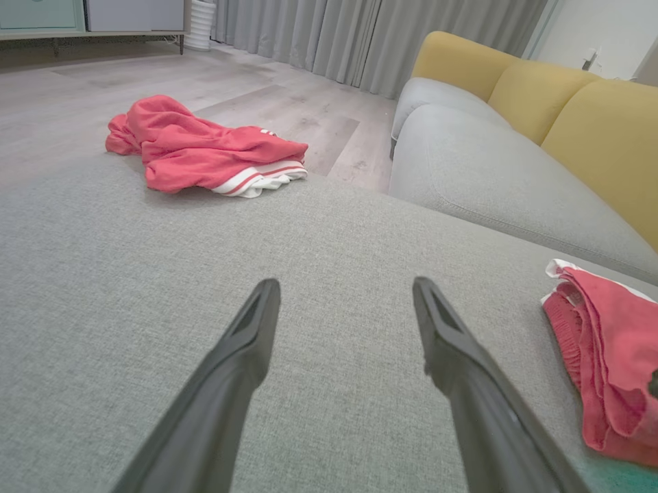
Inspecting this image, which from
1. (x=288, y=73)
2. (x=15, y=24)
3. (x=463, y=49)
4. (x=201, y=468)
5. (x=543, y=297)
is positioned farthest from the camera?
(x=288, y=73)

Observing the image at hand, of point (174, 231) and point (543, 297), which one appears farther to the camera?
point (543, 297)

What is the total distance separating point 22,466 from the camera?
0.146 meters

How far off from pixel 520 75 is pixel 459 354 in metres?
2.520

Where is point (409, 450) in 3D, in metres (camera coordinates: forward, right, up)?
(0.180, 0.045, -0.115)

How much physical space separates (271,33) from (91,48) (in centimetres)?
181.9

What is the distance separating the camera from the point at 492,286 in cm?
31.5

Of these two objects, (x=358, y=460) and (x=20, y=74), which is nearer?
(x=358, y=460)

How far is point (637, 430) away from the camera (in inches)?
6.75

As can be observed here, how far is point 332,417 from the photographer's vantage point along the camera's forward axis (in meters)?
0.186

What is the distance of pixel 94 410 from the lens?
16.8 cm

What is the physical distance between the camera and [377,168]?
1.649 metres

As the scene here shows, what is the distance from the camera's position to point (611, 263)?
59.9 centimetres

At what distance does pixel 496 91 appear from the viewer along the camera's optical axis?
2.396 meters

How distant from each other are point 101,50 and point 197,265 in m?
2.671

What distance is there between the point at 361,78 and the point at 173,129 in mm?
3528

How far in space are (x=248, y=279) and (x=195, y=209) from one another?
10.9 centimetres

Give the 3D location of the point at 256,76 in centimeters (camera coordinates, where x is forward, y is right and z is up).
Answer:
(267.7, -56.3, 132.7)

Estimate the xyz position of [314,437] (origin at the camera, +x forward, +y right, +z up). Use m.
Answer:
(0.177, -0.007, -0.104)

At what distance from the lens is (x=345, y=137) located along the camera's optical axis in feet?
6.367

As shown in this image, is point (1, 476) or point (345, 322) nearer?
point (1, 476)

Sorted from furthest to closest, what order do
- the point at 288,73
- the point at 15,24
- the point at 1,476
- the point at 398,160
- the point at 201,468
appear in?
1. the point at 288,73
2. the point at 15,24
3. the point at 398,160
4. the point at 1,476
5. the point at 201,468

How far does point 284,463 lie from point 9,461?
12.6cm
